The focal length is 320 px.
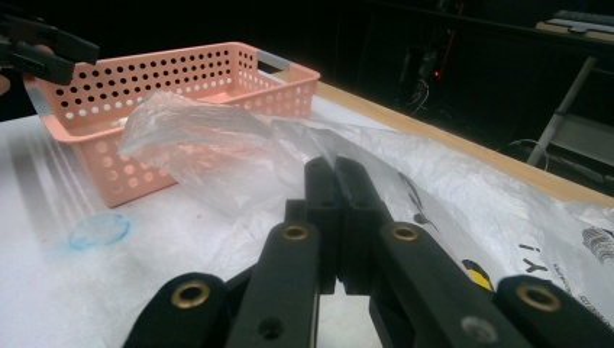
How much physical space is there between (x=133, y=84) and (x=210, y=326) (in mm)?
480

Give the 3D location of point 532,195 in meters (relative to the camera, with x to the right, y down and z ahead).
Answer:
(0.208, 0.018, 0.287)

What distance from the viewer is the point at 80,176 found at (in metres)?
0.340

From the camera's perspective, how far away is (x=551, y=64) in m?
1.333

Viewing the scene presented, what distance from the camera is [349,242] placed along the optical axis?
3.17 inches

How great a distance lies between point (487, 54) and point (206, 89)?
1.607 m

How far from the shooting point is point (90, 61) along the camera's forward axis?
0.367m

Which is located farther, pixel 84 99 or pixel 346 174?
pixel 84 99

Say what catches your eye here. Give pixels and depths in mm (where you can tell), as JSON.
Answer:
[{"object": "crumpled clear plastic bag", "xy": [219, 145]}, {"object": "white desk", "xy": [45, 290], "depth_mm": 231}]

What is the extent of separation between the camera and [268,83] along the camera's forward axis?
1.593 ft

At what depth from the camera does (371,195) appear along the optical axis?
0.282ft

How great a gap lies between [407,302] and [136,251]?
264mm

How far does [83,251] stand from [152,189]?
0.271ft

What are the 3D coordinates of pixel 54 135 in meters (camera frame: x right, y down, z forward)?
(-0.202, -0.032, 0.250)

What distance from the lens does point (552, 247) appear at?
25.2 cm

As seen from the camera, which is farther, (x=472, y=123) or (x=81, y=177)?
(x=472, y=123)

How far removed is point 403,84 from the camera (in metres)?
1.832

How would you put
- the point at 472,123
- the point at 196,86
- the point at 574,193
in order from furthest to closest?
the point at 472,123
the point at 196,86
the point at 574,193
